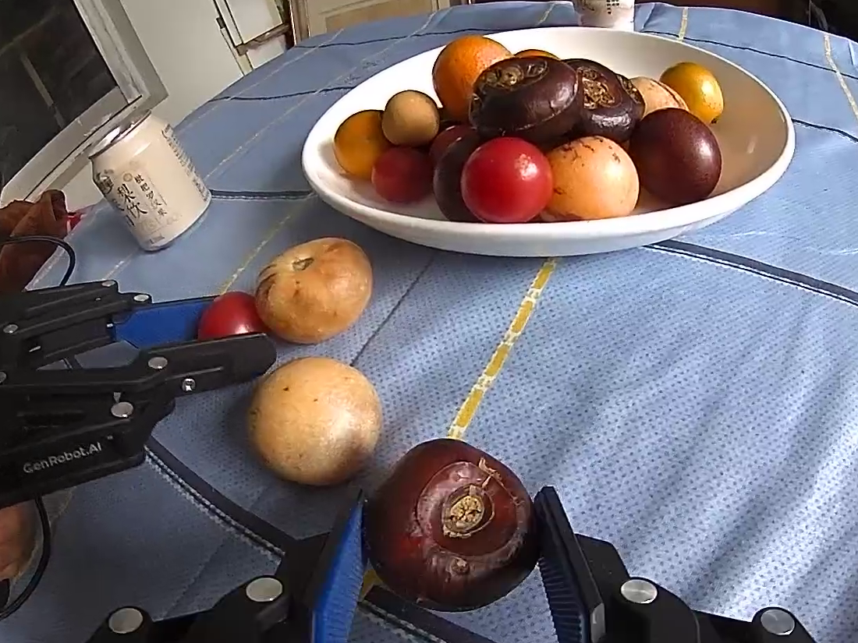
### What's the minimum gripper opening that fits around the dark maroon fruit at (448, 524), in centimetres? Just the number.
4.0

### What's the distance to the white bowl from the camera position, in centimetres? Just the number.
18.2

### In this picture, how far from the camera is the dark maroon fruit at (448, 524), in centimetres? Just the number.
10.7

